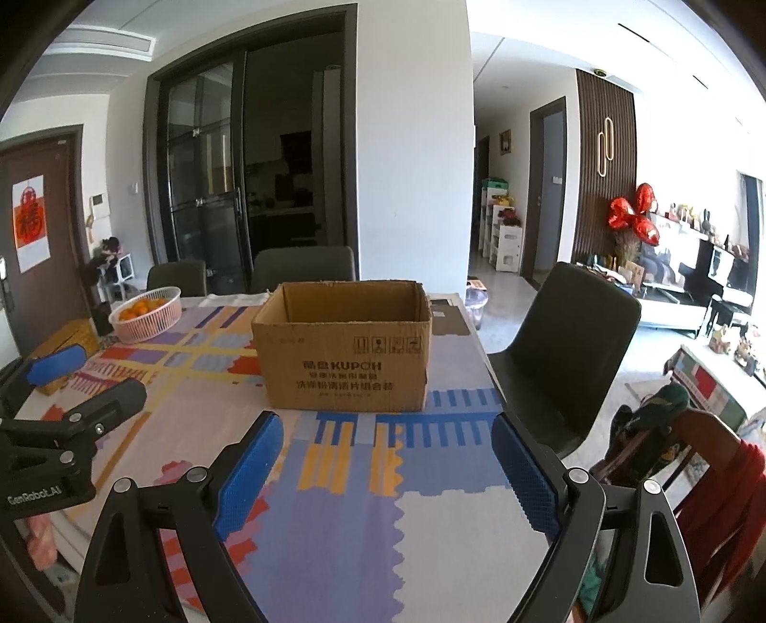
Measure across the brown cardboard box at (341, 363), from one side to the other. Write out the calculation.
True size ~ 20.4 cm
Edges: (341, 282), (341, 410)
Size in pixels = 410 - 282 = 128 px
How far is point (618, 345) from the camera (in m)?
0.523
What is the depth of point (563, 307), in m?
0.726
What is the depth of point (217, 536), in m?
0.050
